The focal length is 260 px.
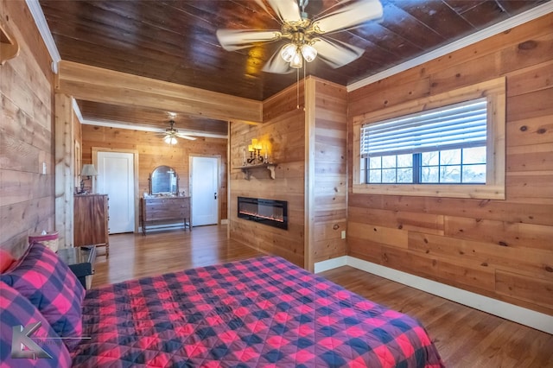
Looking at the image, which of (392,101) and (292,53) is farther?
(392,101)

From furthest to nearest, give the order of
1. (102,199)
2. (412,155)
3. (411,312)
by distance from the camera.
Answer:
(102,199)
(412,155)
(411,312)

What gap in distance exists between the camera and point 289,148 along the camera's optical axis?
12.7 ft

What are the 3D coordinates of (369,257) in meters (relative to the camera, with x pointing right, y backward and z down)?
(1.29, -3.59, 1.02)

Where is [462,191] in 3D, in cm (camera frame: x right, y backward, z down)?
(189, -262, 7)

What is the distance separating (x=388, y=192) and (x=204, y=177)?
208 inches

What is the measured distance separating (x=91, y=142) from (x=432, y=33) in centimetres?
666

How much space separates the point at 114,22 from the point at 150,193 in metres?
4.94

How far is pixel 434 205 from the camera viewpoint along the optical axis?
9.42 ft

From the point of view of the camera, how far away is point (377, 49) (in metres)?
2.79

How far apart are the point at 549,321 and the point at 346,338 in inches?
86.1

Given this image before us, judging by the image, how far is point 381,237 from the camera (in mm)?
3428

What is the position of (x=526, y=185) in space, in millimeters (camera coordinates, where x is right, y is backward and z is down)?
(2153, -2229, 11)

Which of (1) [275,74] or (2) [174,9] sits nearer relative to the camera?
(2) [174,9]

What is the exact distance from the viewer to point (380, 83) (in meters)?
3.43

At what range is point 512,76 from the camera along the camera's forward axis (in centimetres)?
232

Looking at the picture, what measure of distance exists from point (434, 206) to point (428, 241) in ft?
1.32

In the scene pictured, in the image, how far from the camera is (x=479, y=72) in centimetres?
253

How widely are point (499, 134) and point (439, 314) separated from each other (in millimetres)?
1763

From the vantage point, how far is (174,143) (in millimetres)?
6781

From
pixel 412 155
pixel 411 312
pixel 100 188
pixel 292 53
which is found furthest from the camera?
pixel 100 188

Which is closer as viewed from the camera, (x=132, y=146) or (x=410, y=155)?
(x=410, y=155)

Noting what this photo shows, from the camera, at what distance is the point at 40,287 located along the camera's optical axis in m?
1.13
